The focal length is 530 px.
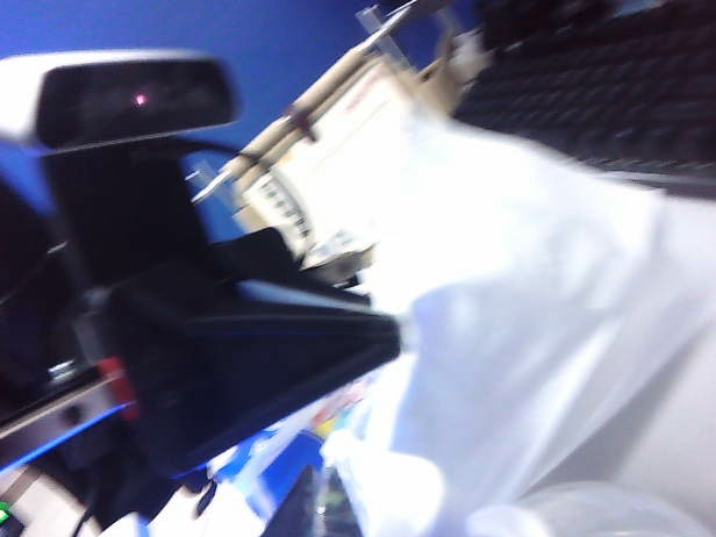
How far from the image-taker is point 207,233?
8.08 inches

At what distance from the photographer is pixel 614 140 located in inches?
12.92

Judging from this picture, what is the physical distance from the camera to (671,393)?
24.4 centimetres

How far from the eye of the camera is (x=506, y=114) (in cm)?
44.0

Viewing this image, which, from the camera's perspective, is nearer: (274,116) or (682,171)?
(682,171)

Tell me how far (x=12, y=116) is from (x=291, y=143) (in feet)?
1.09

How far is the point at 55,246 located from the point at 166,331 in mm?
97

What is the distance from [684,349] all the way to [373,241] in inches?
10.87

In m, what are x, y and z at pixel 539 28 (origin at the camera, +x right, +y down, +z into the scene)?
(0.172, -0.226, 0.497)

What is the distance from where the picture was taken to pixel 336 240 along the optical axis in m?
0.48

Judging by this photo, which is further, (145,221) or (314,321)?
(145,221)

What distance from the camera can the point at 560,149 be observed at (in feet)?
1.21

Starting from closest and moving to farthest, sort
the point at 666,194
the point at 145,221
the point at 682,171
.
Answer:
1. the point at 145,221
2. the point at 682,171
3. the point at 666,194

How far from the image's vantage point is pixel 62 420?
0.15 m

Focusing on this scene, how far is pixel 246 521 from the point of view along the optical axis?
1.248 ft

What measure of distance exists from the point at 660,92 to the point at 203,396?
31.5 cm

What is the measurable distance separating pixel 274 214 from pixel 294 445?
0.788 ft

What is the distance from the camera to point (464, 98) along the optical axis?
20.40 inches

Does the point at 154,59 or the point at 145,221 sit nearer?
the point at 154,59

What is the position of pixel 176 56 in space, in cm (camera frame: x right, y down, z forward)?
(-5.8, -6.8, 17.1)

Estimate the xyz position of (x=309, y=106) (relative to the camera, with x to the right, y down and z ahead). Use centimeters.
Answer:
(-4.2, -14.0, 45.8)

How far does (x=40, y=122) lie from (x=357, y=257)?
0.14m

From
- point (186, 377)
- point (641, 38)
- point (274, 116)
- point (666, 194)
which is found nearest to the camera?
point (186, 377)
